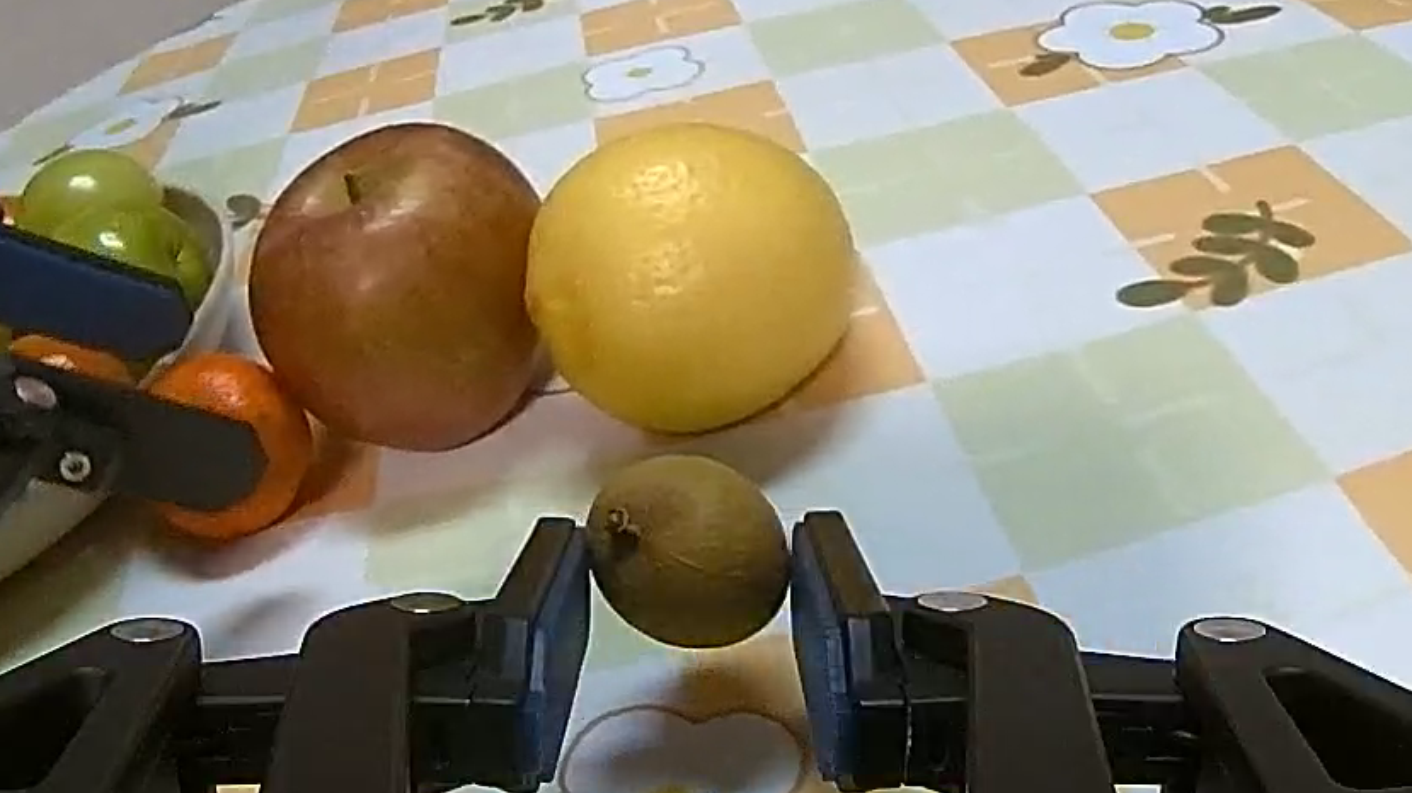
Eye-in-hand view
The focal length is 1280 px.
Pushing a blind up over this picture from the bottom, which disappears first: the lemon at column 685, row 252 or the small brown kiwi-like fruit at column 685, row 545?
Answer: the small brown kiwi-like fruit
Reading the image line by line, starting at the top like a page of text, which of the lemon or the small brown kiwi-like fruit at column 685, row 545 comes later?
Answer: the small brown kiwi-like fruit
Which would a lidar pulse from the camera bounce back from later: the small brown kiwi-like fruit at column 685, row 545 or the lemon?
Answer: the lemon
